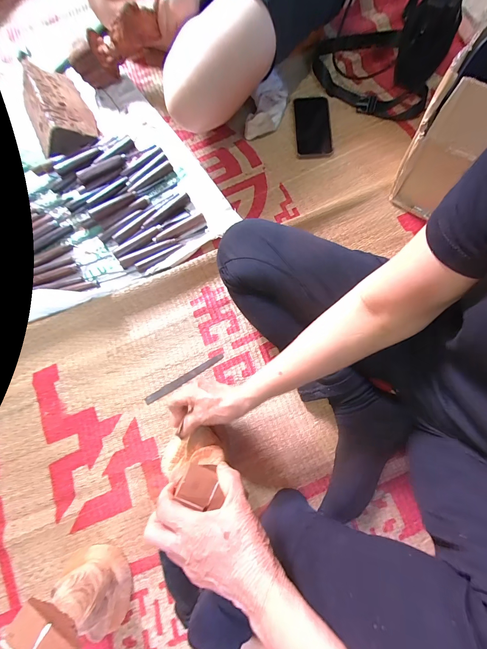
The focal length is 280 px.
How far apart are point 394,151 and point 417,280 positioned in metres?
0.502

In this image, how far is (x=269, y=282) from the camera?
16.41 inches

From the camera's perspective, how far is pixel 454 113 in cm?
38.2

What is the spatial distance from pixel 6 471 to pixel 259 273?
21.74 inches

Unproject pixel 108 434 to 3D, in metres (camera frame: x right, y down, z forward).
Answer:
(-0.239, 0.196, 0.493)

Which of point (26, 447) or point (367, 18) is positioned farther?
point (367, 18)

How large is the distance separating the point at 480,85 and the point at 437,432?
17.11 inches

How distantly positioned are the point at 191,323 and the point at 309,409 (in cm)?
26.9

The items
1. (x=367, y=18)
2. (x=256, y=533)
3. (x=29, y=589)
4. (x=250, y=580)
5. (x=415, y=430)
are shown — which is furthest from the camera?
(x=367, y=18)

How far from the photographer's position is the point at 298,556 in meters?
0.305

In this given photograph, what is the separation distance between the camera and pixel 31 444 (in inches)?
19.38

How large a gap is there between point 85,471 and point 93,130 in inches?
27.17

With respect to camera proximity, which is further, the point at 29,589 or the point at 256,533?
the point at 29,589

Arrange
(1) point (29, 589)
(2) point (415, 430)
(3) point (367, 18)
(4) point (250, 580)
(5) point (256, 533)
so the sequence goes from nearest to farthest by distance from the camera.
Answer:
(4) point (250, 580)
(5) point (256, 533)
(2) point (415, 430)
(1) point (29, 589)
(3) point (367, 18)

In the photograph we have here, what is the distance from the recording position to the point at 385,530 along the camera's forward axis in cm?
43.4

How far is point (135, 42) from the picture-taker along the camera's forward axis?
0.563 m

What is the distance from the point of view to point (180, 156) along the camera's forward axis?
0.598 m

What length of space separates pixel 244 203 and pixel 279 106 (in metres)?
0.240

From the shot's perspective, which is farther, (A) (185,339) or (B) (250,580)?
(A) (185,339)

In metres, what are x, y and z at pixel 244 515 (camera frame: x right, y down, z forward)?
(0.001, 0.193, 0.280)

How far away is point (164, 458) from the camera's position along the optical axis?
0.459m

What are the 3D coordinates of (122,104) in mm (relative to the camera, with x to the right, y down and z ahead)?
(-274, -499, 632)

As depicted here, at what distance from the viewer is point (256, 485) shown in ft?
1.519
